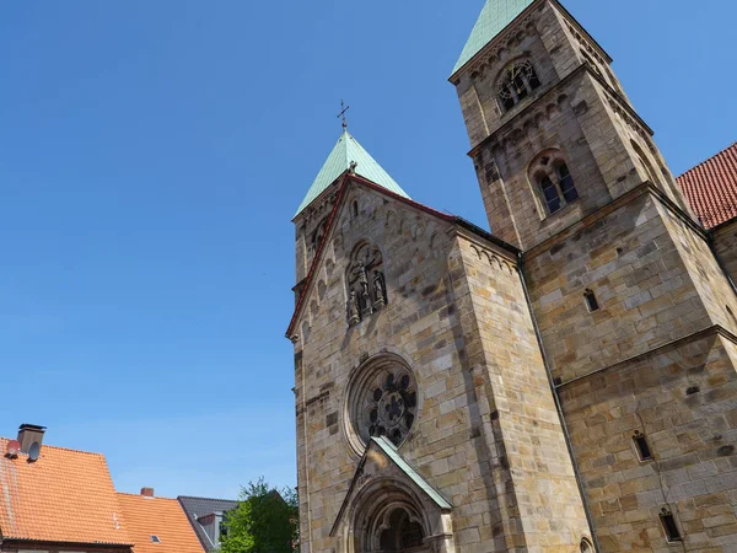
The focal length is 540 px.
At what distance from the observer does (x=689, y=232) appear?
15008mm

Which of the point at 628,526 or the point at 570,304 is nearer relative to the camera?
the point at 628,526

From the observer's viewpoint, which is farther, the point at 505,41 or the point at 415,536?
the point at 505,41

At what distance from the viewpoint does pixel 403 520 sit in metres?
13.3

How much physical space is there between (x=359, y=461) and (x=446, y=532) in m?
3.51

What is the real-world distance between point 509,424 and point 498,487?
135 cm

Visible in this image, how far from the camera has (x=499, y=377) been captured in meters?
12.1

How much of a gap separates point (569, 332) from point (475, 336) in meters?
3.21

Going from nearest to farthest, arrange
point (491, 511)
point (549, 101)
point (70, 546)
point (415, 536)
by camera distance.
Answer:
point (491, 511) < point (415, 536) < point (549, 101) < point (70, 546)

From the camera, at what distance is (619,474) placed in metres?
12.0

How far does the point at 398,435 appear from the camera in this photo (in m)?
13.8

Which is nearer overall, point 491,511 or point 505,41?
point 491,511

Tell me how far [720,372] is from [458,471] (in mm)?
5780

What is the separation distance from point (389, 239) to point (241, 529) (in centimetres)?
1593

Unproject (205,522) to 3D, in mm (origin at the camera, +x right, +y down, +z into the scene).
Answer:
(-10051, 15209, 33438)

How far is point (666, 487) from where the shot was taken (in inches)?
446

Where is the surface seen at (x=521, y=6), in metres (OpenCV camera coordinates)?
(5.79, -10.22, 20.52)

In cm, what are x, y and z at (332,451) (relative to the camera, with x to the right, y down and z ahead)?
(-102, 492, 1523)

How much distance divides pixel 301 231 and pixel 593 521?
22.8 metres

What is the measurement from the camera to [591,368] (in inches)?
526

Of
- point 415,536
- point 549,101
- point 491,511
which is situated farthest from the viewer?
point 549,101

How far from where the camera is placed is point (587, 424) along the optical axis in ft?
42.2

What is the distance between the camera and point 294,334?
733 inches
